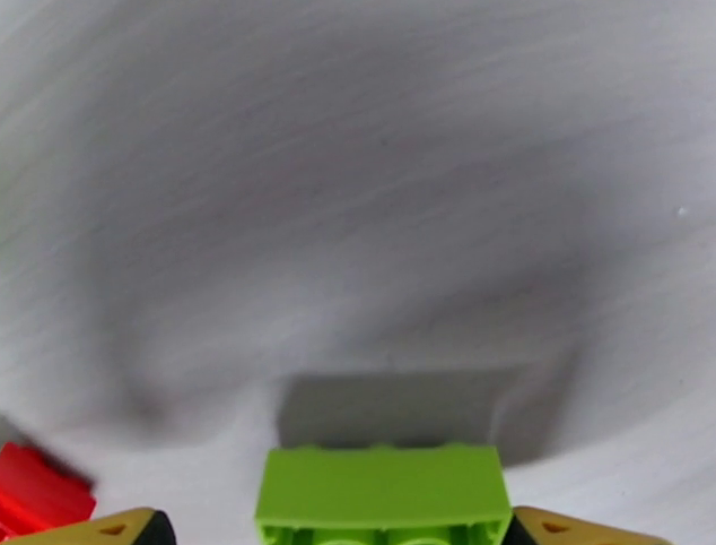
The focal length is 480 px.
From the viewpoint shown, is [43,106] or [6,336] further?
[6,336]

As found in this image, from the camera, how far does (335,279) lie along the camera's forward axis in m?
0.08

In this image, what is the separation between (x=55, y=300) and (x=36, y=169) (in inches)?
1.10

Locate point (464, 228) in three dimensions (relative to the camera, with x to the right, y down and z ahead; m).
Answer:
(0.017, -0.007, 0.077)

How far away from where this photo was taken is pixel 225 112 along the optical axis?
0.07 metres

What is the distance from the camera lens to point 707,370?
3.51 inches

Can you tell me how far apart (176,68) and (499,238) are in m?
0.06

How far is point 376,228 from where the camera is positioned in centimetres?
7.7

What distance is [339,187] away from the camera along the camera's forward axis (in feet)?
0.24

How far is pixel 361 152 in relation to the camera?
72 mm

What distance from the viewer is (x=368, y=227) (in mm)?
77

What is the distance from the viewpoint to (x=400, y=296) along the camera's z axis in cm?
8.2

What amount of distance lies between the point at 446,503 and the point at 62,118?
0.320 feet

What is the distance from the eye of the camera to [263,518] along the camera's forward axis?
75 mm

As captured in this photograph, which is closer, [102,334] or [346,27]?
[346,27]

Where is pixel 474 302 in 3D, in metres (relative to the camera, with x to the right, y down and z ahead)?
(0.021, 0.005, 0.082)

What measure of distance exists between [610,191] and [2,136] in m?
0.11

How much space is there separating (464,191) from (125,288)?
6.3cm

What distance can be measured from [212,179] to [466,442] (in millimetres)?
74

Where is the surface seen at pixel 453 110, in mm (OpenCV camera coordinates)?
(15, -25, 68)

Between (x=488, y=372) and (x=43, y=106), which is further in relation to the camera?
(x=488, y=372)
